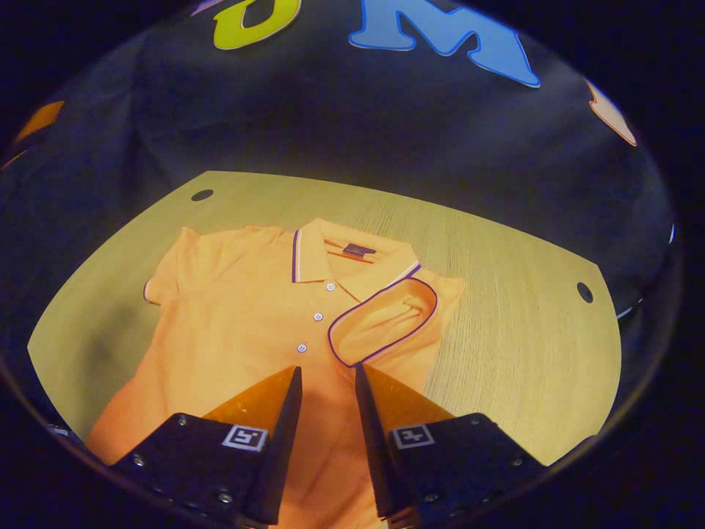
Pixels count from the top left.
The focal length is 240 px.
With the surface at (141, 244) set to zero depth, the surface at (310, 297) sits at -4.7 cm.
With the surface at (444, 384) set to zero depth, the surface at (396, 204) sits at 26.2 cm.
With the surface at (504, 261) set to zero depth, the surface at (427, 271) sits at -5.3 cm.
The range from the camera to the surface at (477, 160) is 35.9 cm.
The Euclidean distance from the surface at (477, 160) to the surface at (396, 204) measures 19.8 cm.
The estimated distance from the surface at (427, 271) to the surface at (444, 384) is 16.2 cm.
